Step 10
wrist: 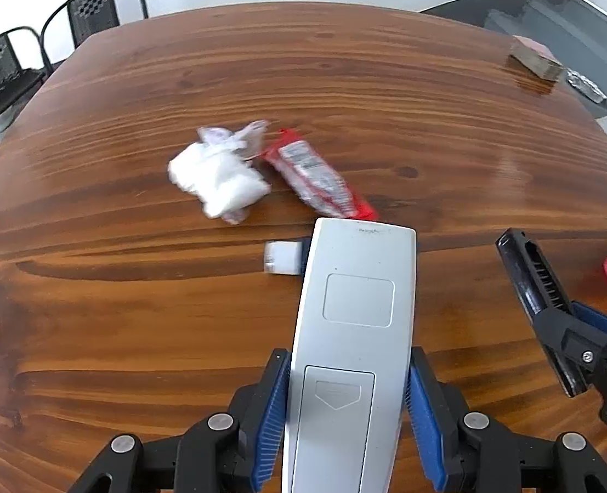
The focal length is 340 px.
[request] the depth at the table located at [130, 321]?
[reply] In camera coordinates, the table located at [130, 321] has a depth of 20.0 cm.
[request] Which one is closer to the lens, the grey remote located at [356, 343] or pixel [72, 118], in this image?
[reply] For the grey remote located at [356, 343] versus pixel [72, 118], closer to the camera is the grey remote located at [356, 343].
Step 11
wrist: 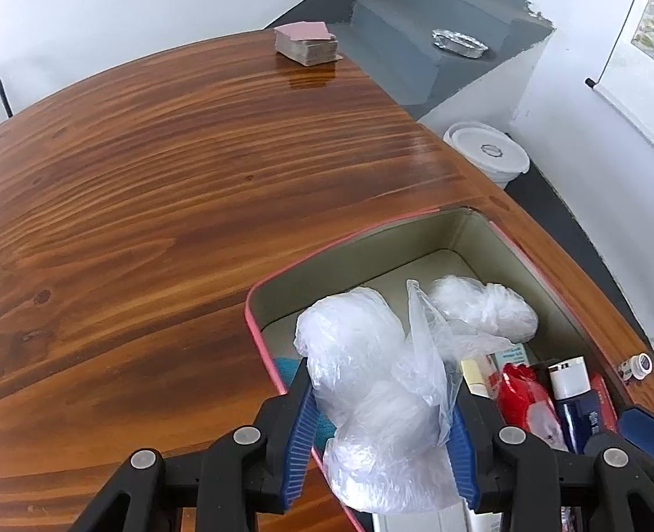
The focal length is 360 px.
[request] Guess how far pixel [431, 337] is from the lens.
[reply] The camera sees pixel [431, 337] at a depth of 10.3 cm.
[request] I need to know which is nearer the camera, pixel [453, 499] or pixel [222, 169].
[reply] Out of pixel [453, 499] and pixel [222, 169], closest to the camera is pixel [453, 499].
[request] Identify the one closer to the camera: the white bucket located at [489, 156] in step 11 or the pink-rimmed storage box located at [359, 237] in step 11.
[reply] Of the white bucket located at [489, 156] in step 11 and the pink-rimmed storage box located at [359, 237] in step 11, the camera is closer to the pink-rimmed storage box.
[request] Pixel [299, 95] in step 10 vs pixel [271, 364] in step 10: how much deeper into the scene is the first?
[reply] With pixel [271, 364] in step 10 set to zero depth, pixel [299, 95] in step 10 sits at 23.5 cm.
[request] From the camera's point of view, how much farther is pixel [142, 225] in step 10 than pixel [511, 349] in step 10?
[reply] The depth gap between pixel [511, 349] in step 10 and the farther pixel [142, 225] in step 10 is 5.1 cm.
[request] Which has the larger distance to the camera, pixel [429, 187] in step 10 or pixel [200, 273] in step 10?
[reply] Between pixel [200, 273] in step 10 and pixel [429, 187] in step 10, the one that lies farther from the camera is pixel [429, 187] in step 10.
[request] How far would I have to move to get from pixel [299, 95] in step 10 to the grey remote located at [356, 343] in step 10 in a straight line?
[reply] The 3D distance between pixel [299, 95] in step 10 and the grey remote located at [356, 343] in step 10 comes to 30.5 cm.
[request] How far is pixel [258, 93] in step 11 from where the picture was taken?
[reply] The range from the camera to pixel [258, 93] in step 11 is 43.3 cm.
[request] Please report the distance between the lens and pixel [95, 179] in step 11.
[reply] Pixel [95, 179] in step 11 has a depth from the camera of 33.7 cm.
